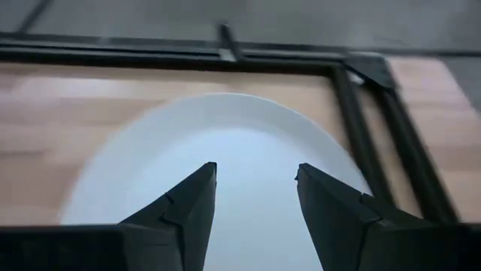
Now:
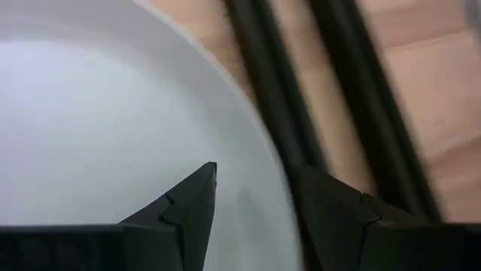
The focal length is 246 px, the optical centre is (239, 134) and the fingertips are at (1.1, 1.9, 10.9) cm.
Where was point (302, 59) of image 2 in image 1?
[387, 160]
